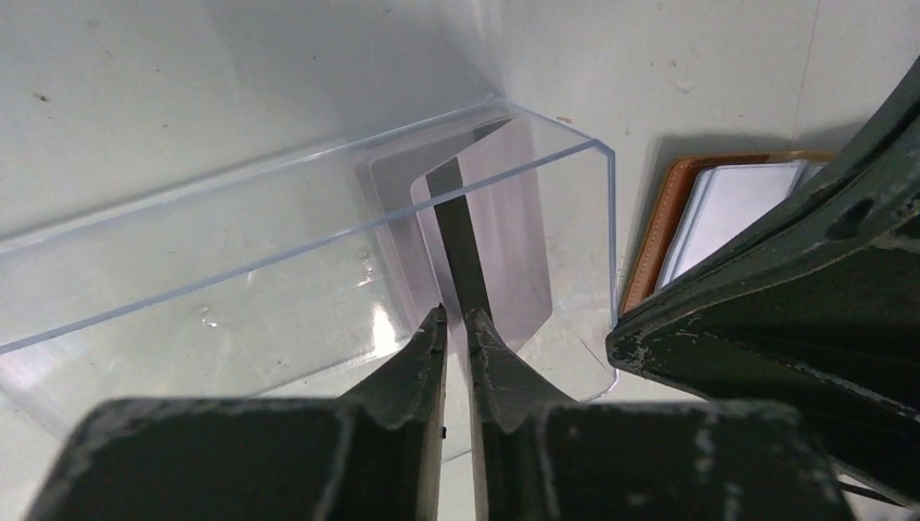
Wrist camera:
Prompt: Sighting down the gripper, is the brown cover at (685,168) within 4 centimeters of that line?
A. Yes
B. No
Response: B.

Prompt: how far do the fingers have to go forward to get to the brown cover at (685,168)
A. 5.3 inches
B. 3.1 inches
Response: B.

